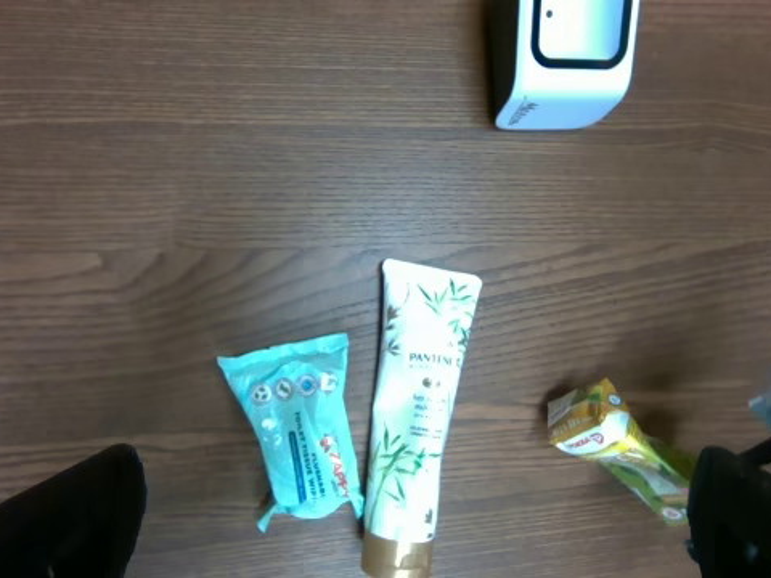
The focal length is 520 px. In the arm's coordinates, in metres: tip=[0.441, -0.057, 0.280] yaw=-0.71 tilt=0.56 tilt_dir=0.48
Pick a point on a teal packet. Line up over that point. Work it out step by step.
Teal packet: pixel (286, 378)
Going straight down, the gripper lands at: (317, 362)
Offset right in the image ≈ -0.019 m
Offset up in the image ≈ -0.010 m
Image right, in the arm's axes = (cos(yaw), sin(yaw)) = (cos(-0.71), sin(-0.71)) = (0.758, -0.652)
Image up, in the arm's axes = (-sin(yaw), cos(yaw)) = (0.652, 0.758)
Move = offset right × image right + offset up × image up = -0.019 × (0.758, -0.652) + (-0.010) × (0.652, 0.758) = (-0.021, 0.005) m
New position = tip + move = (0.441, -0.057) + (-0.021, 0.005) = (0.420, -0.052) m
Distance to move = √((-0.021)² + 0.005²) = 0.022 m
Lined up to begin with (within 0.02 m)? 0.022 ≥ 0.02, so no
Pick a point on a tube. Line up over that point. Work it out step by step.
Tube: pixel (429, 294)
Going straight down, the gripper lands at: (317, 362)
Offset right in the image ≈ 0.079 m
Offset up in the image ≈ 0.048 m
Image right, in the arm's axes = (cos(yaw), sin(yaw)) = (cos(-0.71), sin(-0.71)) = (0.758, -0.652)
Image up, in the arm's axes = (-sin(yaw), cos(yaw)) = (0.652, 0.758)
Move = offset right × image right + offset up × image up = 0.079 × (0.758, -0.652) + 0.048 × (0.652, 0.758) = (0.091, -0.015) m
New position = tip + move = (0.441, -0.057) + (0.091, -0.015) = (0.532, -0.072) m
Distance to move = √(0.091² + (-0.015)²) = 0.092 m
Lined up to begin with (within 0.02 m)? 0.092 ≥ 0.02, so no
